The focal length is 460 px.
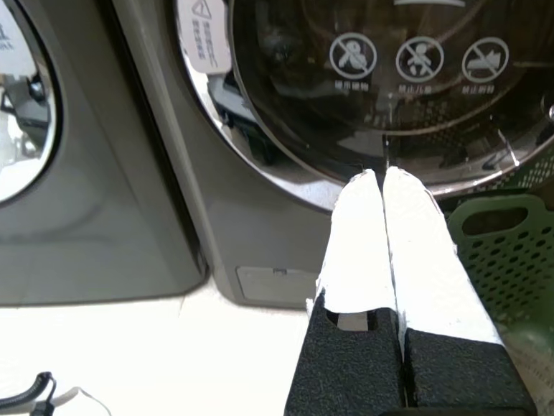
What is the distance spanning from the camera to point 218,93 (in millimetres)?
571

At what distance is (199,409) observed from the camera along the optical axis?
0.847 metres

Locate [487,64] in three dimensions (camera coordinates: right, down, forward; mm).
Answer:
(242, -166, 508)

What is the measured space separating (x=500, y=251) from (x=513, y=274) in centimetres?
7.6

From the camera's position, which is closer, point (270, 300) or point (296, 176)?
point (296, 176)

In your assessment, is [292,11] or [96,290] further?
[96,290]

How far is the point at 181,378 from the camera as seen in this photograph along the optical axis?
0.887 m

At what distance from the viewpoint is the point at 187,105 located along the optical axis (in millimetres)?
601

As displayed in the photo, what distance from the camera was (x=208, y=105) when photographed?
23.18 inches

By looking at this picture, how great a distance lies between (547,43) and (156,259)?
28.33 inches

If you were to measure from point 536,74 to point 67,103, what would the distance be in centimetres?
59.0

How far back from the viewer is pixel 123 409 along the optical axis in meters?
0.864

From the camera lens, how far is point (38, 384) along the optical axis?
0.837 meters

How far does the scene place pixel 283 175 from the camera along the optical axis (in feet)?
2.146

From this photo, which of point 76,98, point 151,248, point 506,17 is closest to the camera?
point 506,17

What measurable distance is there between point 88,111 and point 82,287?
1.418 feet

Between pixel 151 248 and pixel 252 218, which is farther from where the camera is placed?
pixel 151 248

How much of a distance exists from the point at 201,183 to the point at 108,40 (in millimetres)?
221

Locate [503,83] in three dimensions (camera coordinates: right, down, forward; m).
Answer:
(0.269, -0.148, 0.523)

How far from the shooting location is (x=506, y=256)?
712 millimetres

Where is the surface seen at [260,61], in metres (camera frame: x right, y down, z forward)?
(-0.017, -0.166, 0.535)

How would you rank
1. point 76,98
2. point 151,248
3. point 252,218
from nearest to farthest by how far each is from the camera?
point 76,98 → point 252,218 → point 151,248

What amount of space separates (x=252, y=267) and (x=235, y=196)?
7.37 inches
